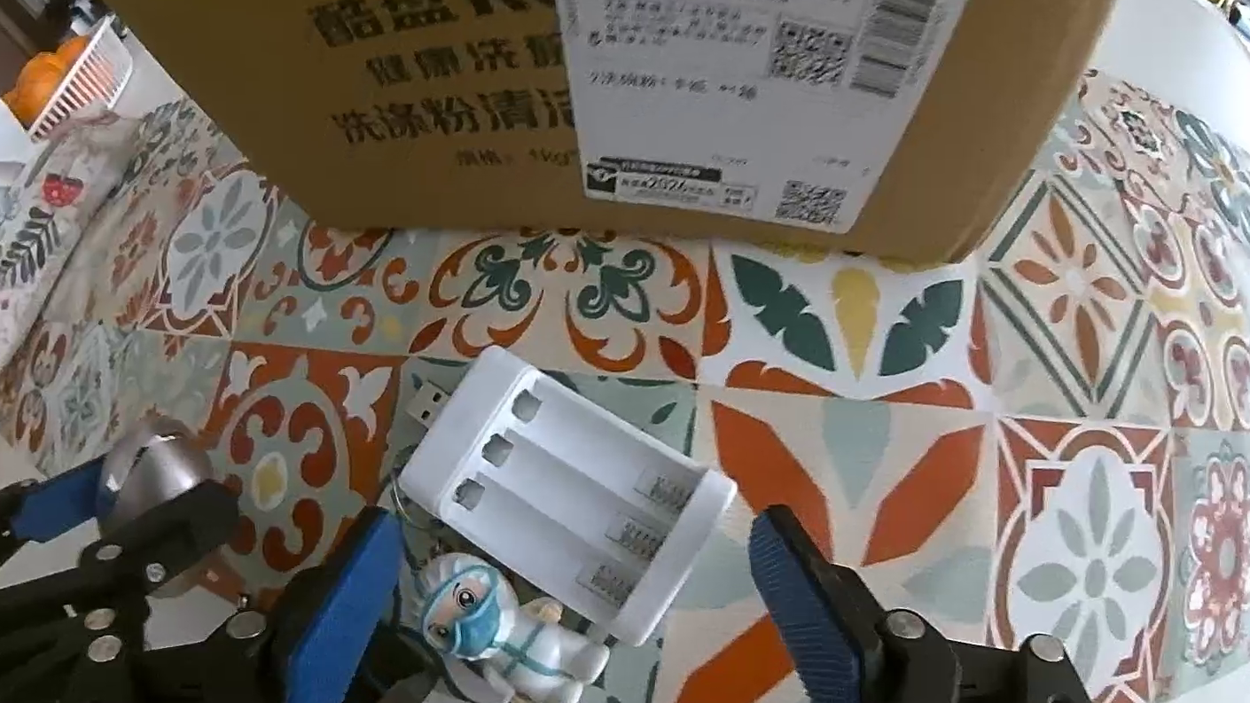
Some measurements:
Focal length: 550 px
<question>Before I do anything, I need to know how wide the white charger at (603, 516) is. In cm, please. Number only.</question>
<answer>4.7</answer>
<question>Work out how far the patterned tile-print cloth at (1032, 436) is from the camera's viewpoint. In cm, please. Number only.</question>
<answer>12.0</answer>
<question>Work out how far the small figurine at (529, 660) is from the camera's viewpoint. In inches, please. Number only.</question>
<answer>4.7</answer>
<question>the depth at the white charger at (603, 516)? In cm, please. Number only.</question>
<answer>13.4</answer>
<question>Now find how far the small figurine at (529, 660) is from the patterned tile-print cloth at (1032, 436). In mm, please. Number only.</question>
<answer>156</answer>
